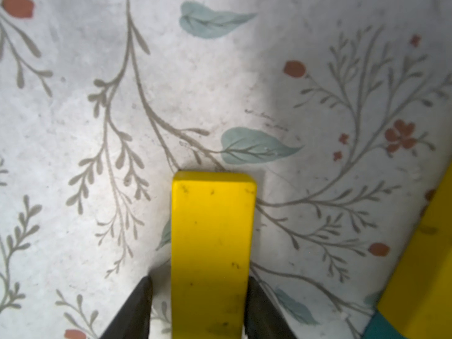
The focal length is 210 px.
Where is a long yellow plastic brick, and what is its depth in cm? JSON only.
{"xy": [212, 198], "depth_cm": 7.2}
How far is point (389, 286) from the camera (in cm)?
9.4
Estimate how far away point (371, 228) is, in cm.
9.0
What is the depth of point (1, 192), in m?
0.09
